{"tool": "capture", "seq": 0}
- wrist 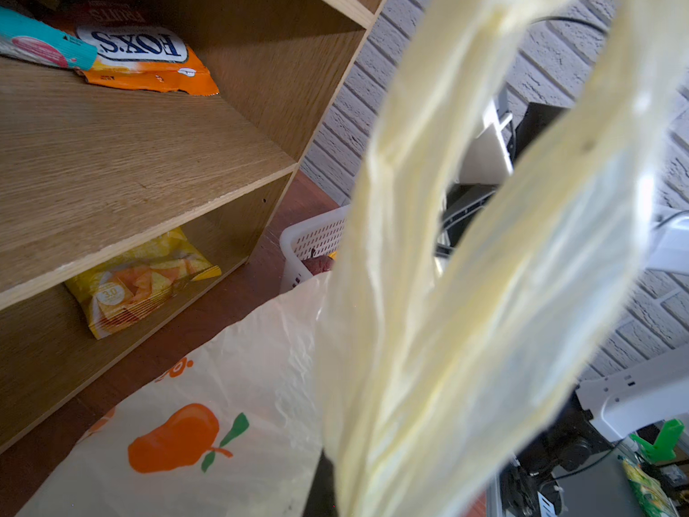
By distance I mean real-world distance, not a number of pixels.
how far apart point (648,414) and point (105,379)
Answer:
~24.7 in.
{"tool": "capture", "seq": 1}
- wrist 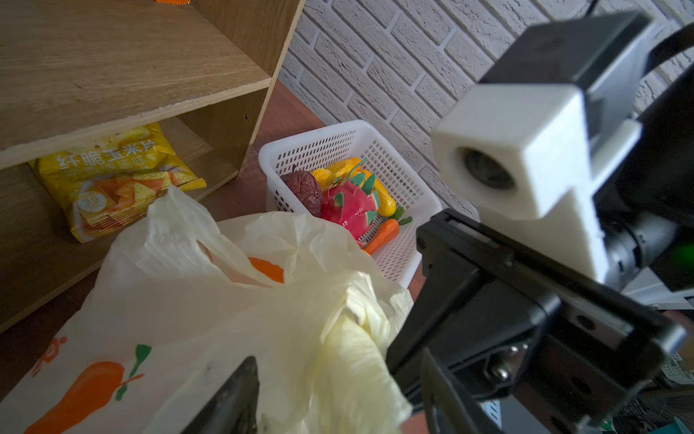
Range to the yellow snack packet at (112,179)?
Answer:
~10.1 in.
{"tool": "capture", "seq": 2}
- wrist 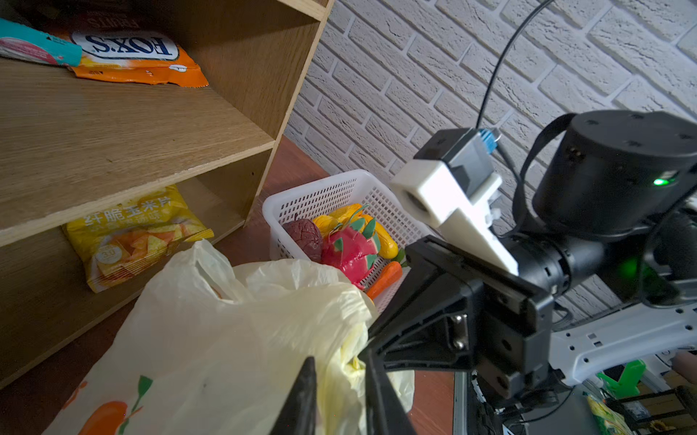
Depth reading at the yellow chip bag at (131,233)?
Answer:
~11.3 in.
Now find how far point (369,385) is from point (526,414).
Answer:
~24.5 in.
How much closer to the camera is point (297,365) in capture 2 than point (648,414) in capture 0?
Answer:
10.4 in.
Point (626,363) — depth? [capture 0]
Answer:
~27.4 in.
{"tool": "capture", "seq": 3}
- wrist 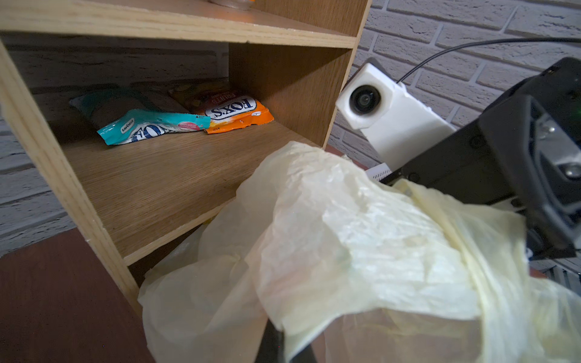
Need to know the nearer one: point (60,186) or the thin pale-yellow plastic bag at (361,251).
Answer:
The thin pale-yellow plastic bag at (361,251).
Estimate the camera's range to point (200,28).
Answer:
~4.7 in.
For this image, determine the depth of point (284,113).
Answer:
~15.1 in.
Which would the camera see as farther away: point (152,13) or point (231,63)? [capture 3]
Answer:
Point (231,63).
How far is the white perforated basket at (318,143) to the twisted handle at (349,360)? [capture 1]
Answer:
~15.1 in.
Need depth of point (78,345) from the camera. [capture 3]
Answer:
~9.9 in.
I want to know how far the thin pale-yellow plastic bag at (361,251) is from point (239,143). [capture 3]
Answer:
~11.4 in.
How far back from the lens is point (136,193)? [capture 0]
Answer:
~7.9 in.
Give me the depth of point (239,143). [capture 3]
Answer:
~12.6 in.
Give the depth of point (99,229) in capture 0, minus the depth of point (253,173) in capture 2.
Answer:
-8.1 in.
